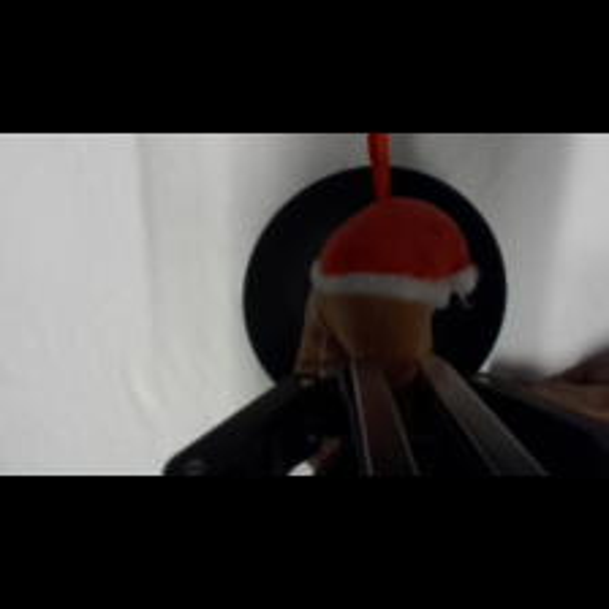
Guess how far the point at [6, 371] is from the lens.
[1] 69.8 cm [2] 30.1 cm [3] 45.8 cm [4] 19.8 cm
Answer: [2]
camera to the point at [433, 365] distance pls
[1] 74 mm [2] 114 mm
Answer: [2]
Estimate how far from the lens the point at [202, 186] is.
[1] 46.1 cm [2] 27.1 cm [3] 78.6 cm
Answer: [2]
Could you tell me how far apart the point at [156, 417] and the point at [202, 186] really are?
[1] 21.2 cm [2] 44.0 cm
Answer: [1]
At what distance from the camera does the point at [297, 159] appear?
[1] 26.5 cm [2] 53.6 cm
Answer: [1]
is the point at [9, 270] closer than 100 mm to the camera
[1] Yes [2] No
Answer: [2]
